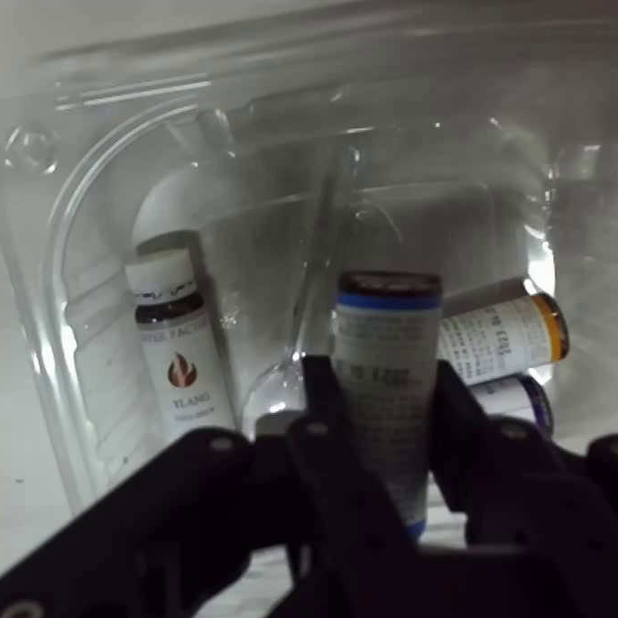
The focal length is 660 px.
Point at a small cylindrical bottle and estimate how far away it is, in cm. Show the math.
Position in the image: (173, 321)
Endpoints: (143, 353), (213, 335)
Size in the image = sqrt((213 - 143)**2 + (353 - 335)**2) = 72 px
Real size ~ 2.4 cm
Depth = focal length * real size / size in the image = 660 * 2.4 / 72 = 22.0 cm
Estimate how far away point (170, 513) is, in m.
0.101
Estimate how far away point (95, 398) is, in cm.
24.3
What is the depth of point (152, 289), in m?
0.212
